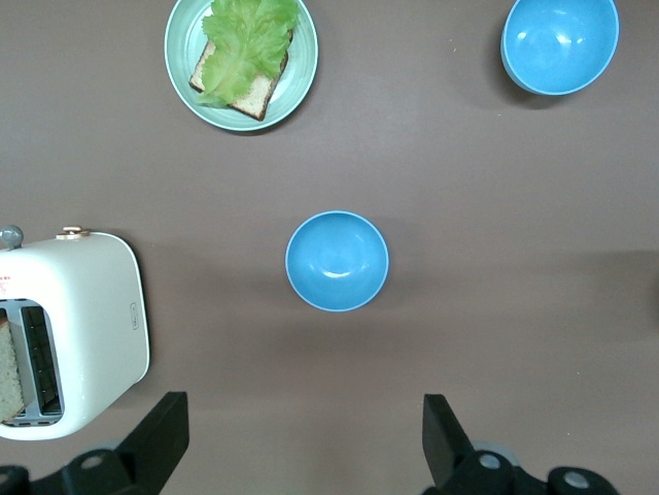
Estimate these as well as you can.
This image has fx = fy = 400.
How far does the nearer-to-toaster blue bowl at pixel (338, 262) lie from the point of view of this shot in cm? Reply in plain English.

Roughly 56.0 cm.

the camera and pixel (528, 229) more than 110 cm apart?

no

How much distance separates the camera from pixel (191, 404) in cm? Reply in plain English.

Pixel (191, 404) sits about 61.6 cm away.

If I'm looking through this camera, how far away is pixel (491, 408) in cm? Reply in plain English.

That's 60.0 cm.

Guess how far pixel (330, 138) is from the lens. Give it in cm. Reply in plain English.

I'd estimate 54.7 cm.

